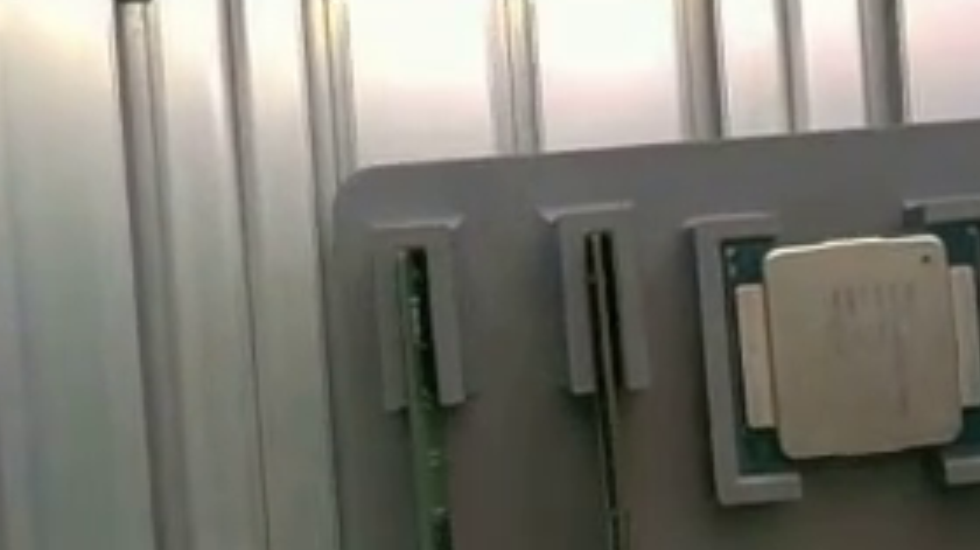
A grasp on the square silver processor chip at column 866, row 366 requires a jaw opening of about 3.7cm.
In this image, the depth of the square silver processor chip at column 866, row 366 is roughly 27.8cm.
